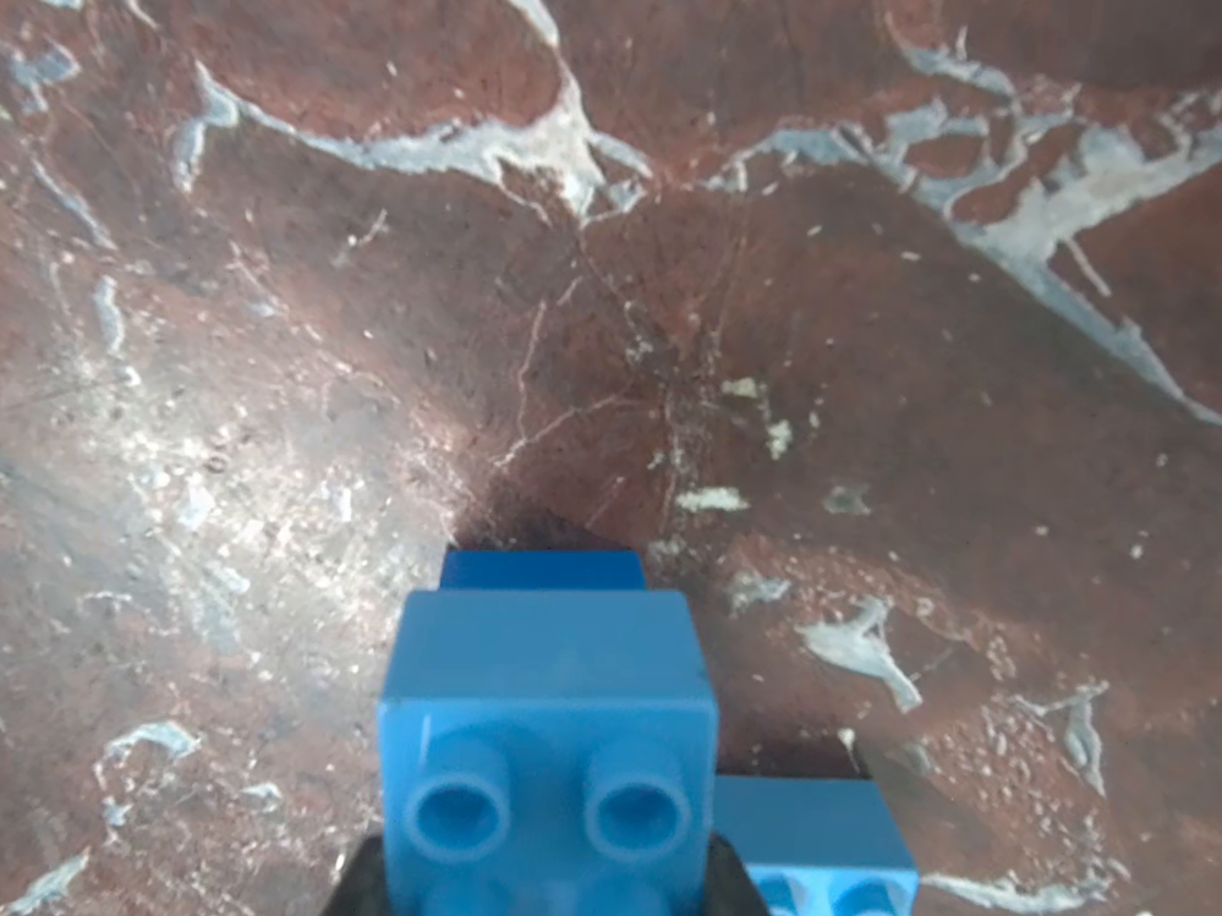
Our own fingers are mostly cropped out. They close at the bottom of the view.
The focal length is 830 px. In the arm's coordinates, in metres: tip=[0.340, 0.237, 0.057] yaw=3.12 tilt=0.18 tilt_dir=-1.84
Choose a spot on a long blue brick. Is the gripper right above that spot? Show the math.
Long blue brick: pixel (547, 805)
Going straight down, the gripper lands at: (544, 877)
Error right in the picture ~ 0.001 m
Error up in the picture ~ 0.019 m
Picture right, in the arm's axes = (cos(yaw), sin(yaw)) = (cos(3.12), sin(3.12)) = (-1.000, 0.022)
Picture up, in the arm's axes = (-sin(yaw), cos(yaw)) = (-0.022, -1.000)
Move = error right * picture right + error up * picture up = 0.001 * (-1.000, 0.022) + 0.019 * (-0.022, -1.000) = (-0.001, -0.019) m
Goal = tip + move = (0.340, 0.237) + (-0.001, -0.019) = (0.339, 0.218) m
Length of the move = sqrt((-0.001)**2 + (-0.019)**2) = 0.019 m
Lined up (within 0.02 m)? 0.019 < 0.02, so yes
